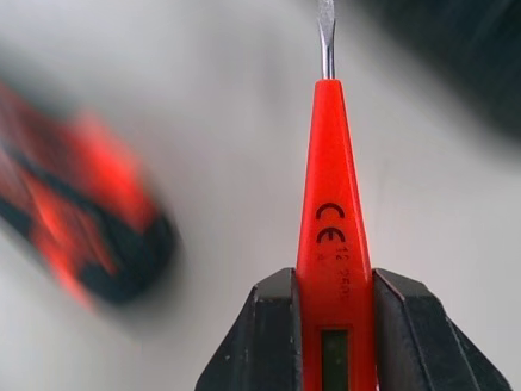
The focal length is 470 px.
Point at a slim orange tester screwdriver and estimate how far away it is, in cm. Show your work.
Position in the image: (334, 274)
Edges: (297, 265), (368, 263)
Span in pixels = sqrt((368 - 297)^2 + (265 - 263)^2) = 71 px
True span: about 1.4 cm
Depth = focal length * true span / span in pixels = 470 * 1.4 / 71 = 9.3 cm
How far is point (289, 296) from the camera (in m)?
0.08
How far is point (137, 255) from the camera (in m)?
0.12
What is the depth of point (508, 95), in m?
0.13
